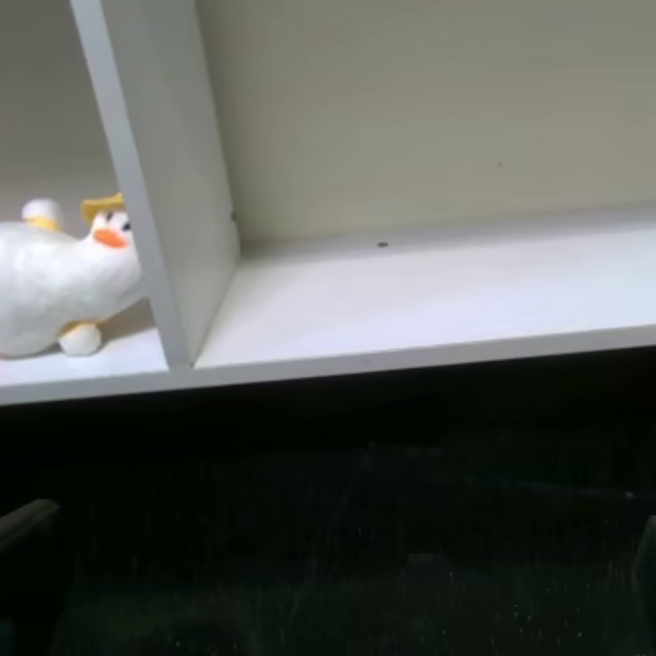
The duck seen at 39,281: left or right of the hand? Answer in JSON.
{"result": "left"}
